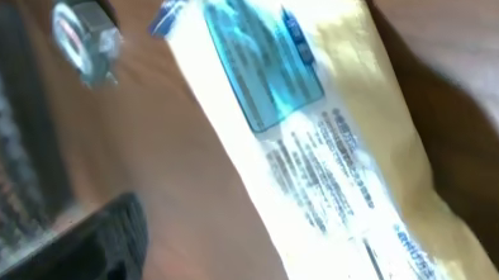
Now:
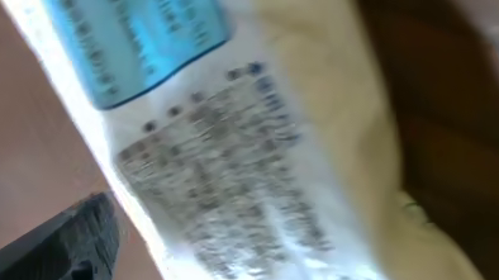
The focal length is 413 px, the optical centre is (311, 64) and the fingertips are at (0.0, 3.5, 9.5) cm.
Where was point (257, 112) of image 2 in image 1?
[336, 133]
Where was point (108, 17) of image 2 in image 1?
[257, 84]
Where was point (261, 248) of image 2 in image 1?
[340, 207]
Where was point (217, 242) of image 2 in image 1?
[316, 205]
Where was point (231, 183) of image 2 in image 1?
[323, 170]
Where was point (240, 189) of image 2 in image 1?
[328, 174]
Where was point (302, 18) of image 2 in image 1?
[362, 86]
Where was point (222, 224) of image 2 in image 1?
[318, 194]
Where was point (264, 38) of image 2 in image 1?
[340, 96]
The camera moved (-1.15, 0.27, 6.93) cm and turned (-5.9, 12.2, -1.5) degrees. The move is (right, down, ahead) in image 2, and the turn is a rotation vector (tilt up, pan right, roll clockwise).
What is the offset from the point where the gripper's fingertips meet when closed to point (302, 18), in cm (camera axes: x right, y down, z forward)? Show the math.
In image 1: (362, 86)
Lens distortion: small
Without the rotation = (362, 86) rotated by (5.9, -12.2, 1.5) degrees = (274, 43)
Disparity in x = 274 - 302 = -28 px
Pixels from centre = 274 - 311 = -37 px
Depth = (focal length * move right - pixels from centre * move ahead) / disparity = (413 * (-1.15) - (-37) * 6.93) / (-28) = (-474.95 - (-256.41)) / (-28) = -218.54 / (-28) = 7.8 cm
Right of the camera = (x - centre x) * depth / focal length = (302 - 311) * 7.8 / 413 = -0.2 cm
Down from the camera = (y - centre y) * depth / focal length = (18 - 64) * 7.8 / 413 = -0.9 cm
Offset = (right, down, depth) - fingertips = (-0.2, -0.9, 7.8) - (0.0, 3.5, 9.5) = (-0.2, -4.4, -1.7) cm
Would closing now pinch that exact spot? no
